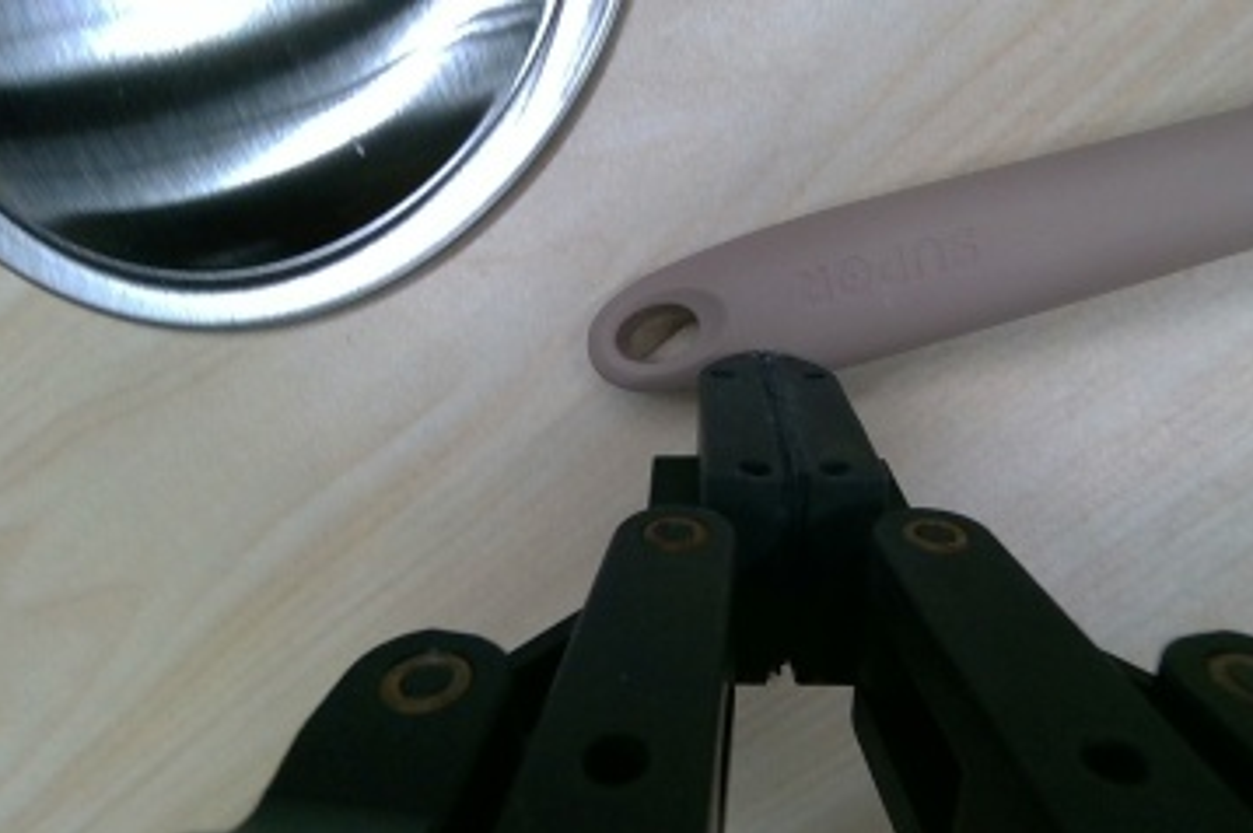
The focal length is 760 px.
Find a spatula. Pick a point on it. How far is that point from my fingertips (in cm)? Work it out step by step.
Where the fingertips would meet: pixel (778, 434), depth ≈ 11.2 cm
Spatula: pixel (1055, 218), depth ≈ 10.2 cm
Ahead = object depth - fingertip depth = 10.2 - 11.2 = -1.0 cm
Right of the fingertips ≈ 3.7 cm
Down from the fingertips ≈ -2.9 cm
Total distance = sqrt(ahead^2 + right^2 + down^2) = sqrt((-1.0)^2 + 3.7^2 + (-2.9)^2) = 4.8 cm
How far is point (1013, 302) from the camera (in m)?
0.106
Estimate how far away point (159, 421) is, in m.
0.131
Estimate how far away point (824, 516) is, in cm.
7.9
